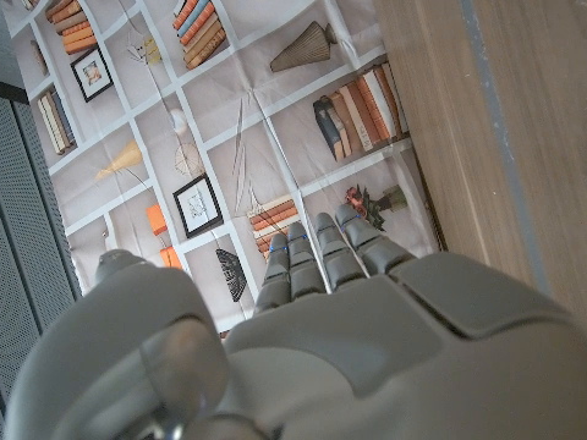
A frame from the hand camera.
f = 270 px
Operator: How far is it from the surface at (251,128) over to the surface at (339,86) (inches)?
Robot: 7 inches
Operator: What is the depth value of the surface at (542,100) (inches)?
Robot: 9 inches
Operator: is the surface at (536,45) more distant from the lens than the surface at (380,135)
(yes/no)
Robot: No
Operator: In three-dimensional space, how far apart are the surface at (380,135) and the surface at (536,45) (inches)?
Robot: 12 inches
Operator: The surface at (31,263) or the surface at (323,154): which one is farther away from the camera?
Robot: The surface at (31,263)
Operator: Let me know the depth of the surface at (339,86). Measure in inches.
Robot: 21 inches
